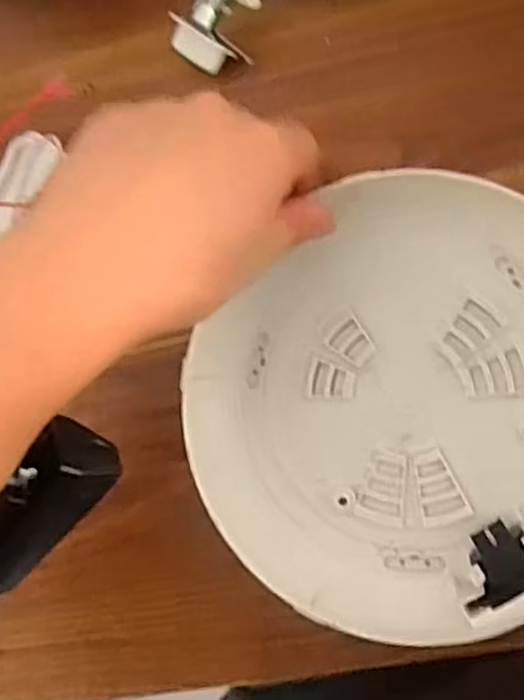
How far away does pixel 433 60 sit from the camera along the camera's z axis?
0.34 metres

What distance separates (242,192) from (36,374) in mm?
93

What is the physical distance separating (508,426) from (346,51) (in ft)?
0.68

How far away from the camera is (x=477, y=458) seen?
32.4 centimetres

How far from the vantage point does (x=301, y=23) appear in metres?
0.36

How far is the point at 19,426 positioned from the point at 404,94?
9.58 inches

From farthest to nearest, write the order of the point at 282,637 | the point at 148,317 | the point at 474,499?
the point at 282,637 > the point at 474,499 > the point at 148,317

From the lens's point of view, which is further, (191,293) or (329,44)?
(329,44)

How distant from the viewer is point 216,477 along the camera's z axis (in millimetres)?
337

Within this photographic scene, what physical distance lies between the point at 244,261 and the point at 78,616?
23.1 centimetres

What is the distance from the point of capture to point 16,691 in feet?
1.29

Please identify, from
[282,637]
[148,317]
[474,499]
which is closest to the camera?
[148,317]

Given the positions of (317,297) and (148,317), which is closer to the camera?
(148,317)

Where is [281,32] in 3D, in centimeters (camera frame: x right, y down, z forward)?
(1.1, -16.7, 36.2)

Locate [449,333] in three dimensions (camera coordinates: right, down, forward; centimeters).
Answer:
(8.9, -0.8, 32.7)

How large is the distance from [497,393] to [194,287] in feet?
0.52

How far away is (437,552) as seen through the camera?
1.103ft

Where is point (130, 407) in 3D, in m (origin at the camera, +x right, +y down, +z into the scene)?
(-0.068, 0.030, 0.382)

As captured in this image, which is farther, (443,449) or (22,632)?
(22,632)

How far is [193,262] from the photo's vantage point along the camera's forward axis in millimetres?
246

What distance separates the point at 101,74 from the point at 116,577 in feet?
0.87

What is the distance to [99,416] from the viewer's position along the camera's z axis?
0.38 m

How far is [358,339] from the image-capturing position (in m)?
0.34
